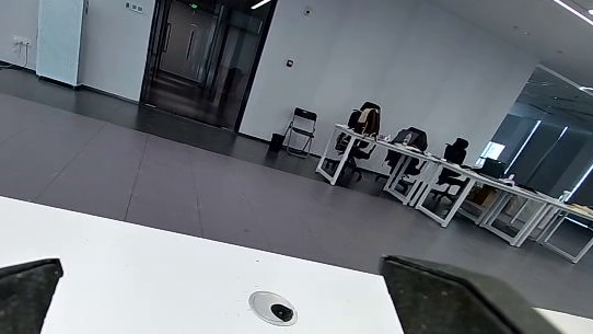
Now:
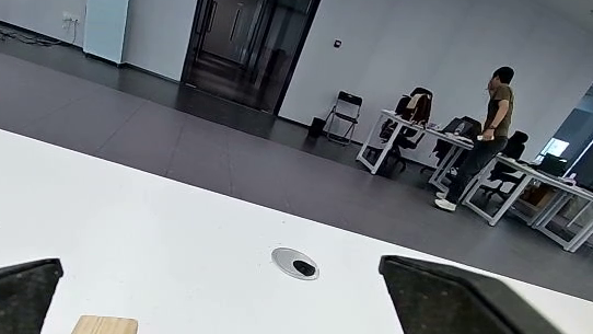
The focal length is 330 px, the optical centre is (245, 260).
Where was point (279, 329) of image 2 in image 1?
out of view
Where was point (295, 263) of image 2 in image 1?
[273, 307]
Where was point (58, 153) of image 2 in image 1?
[15, 209]
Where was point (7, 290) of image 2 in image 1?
on the gripper
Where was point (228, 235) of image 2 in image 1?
[202, 285]
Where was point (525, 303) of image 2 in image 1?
on the gripper
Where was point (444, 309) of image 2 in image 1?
on the gripper
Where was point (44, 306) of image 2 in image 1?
on the gripper
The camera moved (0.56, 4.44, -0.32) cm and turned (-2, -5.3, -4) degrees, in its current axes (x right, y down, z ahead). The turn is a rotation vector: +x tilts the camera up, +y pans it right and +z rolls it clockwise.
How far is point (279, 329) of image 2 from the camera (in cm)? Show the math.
Same point in image 1: out of view, so can't triangulate
Estimated depth ~ 30.1 cm
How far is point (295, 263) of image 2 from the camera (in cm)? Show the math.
Same point in image 1: (273, 307)
Lens distortion: small
With the camera's turn undone = (273, 307) rotated by (2, 5.3, 4) degrees = (301, 299)
Parallax in y = 299 - 263 = 36 px
Pixels from centre = 299 - 260 = 39 px
Depth = (focal length * move down - pixels from centre * move ahead) / parallax = (330 * 4.44 - 39 * (-0.32)) / 36 = (1465.2 - (-12.48)) / 36 = 1477.68 / 36 = 41.0 cm
